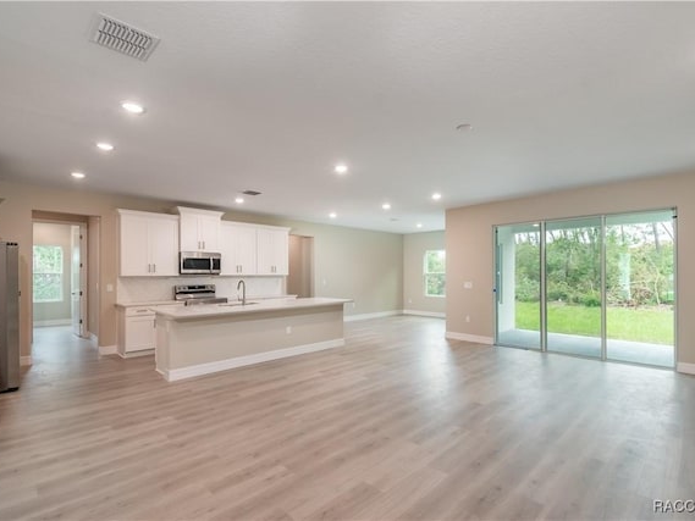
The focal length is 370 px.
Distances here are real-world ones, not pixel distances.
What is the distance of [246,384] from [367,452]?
210 cm

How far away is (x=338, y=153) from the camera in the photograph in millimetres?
4017

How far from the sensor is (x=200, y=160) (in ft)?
14.1

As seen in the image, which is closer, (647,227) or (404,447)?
(404,447)

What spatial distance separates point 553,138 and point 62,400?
5646 mm

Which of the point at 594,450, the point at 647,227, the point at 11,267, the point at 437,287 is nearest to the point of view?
the point at 594,450

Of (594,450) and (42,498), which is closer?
(42,498)

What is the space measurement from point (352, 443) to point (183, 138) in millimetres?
3154

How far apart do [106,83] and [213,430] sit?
2774 millimetres

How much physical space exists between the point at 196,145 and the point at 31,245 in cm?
375

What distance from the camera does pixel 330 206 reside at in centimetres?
729

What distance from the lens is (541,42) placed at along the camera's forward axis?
2054 millimetres

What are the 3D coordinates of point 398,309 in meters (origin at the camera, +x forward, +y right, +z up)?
(11.70, 1.62, -1.54)

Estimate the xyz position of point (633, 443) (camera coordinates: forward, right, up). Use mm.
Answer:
(2892, 2254, -1443)

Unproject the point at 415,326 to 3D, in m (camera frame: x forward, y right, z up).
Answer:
(9.06, 1.68, -1.61)

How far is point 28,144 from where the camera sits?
3765 mm

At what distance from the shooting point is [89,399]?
156 inches

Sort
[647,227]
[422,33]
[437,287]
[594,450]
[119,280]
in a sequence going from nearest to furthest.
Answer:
[422,33]
[594,450]
[647,227]
[119,280]
[437,287]

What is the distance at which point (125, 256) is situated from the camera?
19.8 feet

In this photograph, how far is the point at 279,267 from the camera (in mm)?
8203

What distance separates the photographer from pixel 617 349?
5572 mm

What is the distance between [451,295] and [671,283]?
340cm
